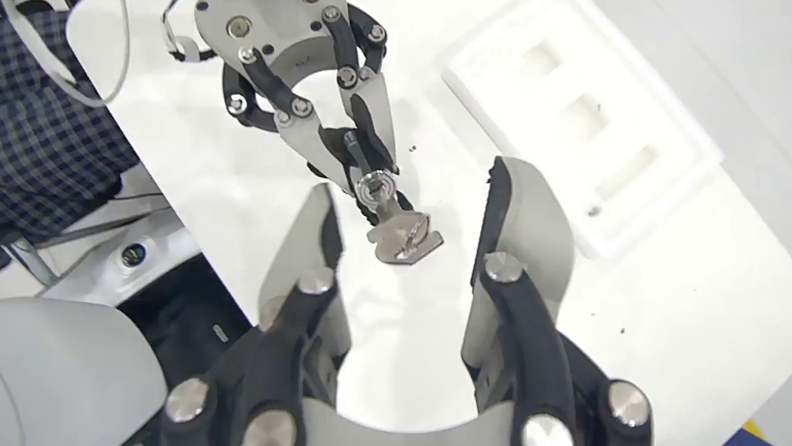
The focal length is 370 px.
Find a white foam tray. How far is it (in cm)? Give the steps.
Location: (562, 92)
Edge pixels: (501, 17), (664, 217)
Apparent size = √((664 - 501)² + (217 - 17)²) = 258 px
Real size ≈ 31.3 cm
Depth = focal length · real size / apparent size = 370 · 31.3 / 258 = 44.9 cm
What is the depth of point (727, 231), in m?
0.459
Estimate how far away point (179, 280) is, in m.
0.718
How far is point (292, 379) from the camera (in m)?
0.066
